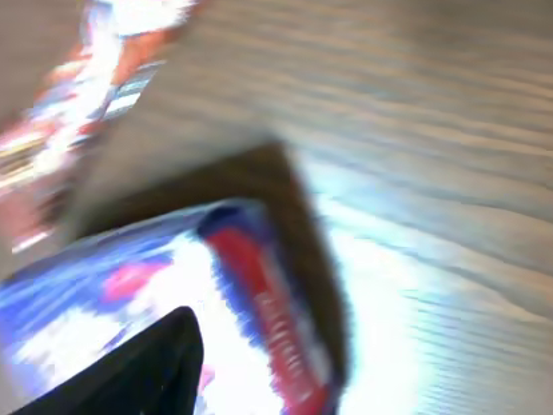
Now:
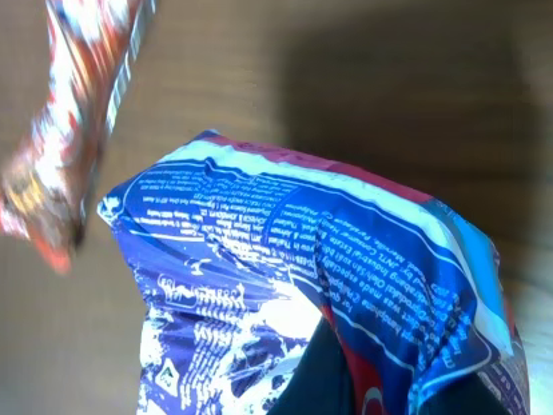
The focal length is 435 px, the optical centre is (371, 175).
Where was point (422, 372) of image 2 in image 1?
on the gripper
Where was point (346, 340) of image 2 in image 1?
on the gripper
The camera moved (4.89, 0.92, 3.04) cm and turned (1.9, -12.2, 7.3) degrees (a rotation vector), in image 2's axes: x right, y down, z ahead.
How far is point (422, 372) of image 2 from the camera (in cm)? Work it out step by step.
Match in image 1: it moves with the camera, so can't triangulate
Depth by eye ≈ 6.3 cm
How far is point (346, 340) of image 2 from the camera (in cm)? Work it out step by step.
Match in image 1: it moves with the camera, so can't triangulate
Depth by eye ≈ 7.6 cm
